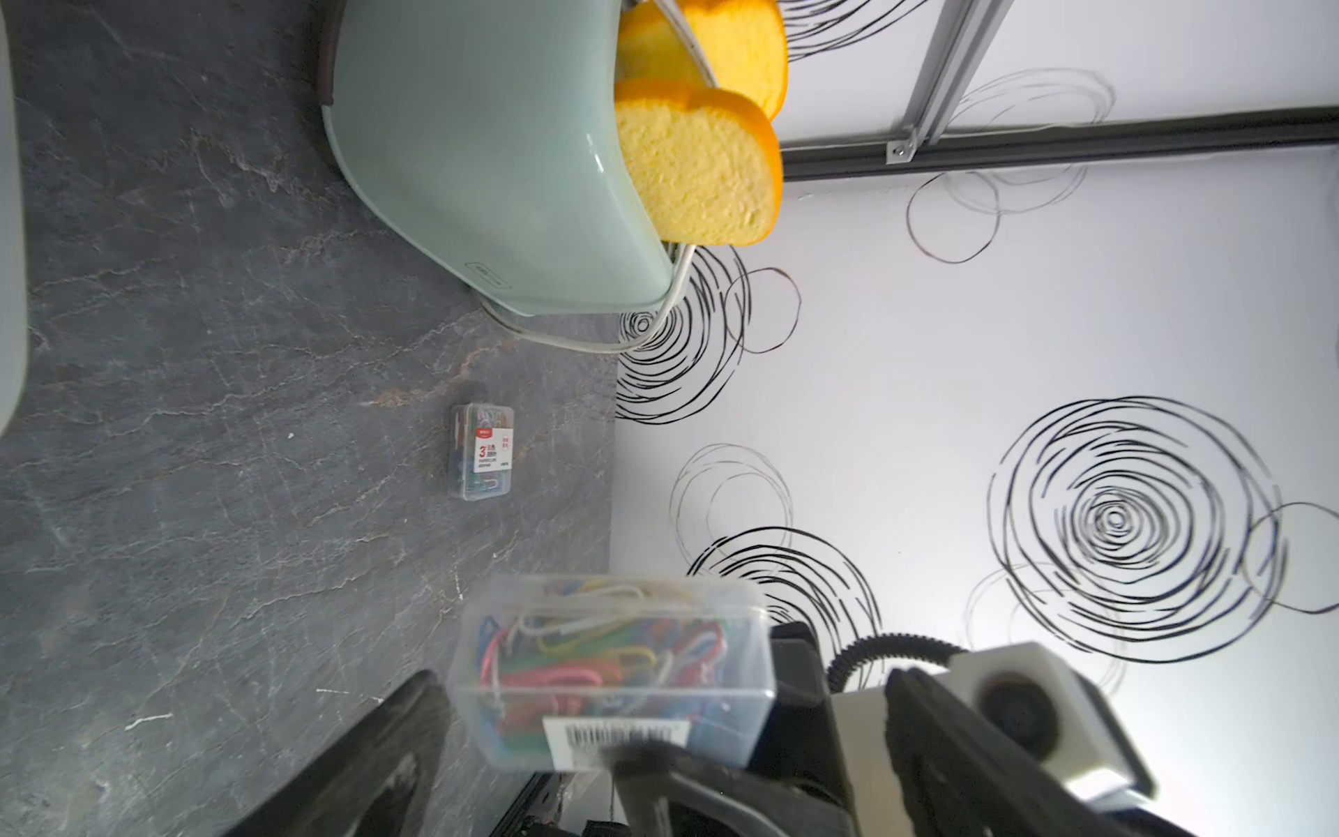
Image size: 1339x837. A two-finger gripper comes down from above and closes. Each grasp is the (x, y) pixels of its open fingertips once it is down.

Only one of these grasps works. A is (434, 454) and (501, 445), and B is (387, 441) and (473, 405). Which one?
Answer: A

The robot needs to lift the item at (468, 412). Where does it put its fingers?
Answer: [[452, 506], [487, 395]]

